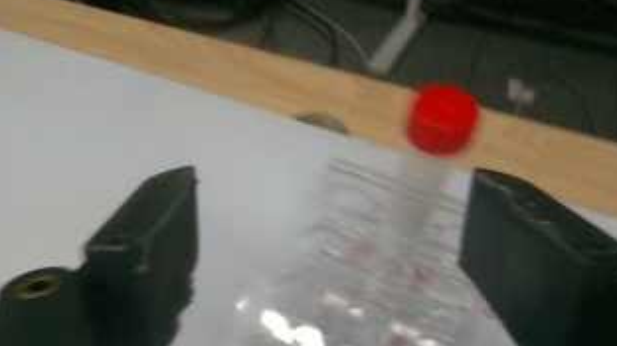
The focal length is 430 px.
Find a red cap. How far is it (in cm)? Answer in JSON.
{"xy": [443, 109], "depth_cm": 12.4}
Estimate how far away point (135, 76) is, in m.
0.357
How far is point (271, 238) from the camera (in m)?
0.246
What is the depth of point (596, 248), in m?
0.064
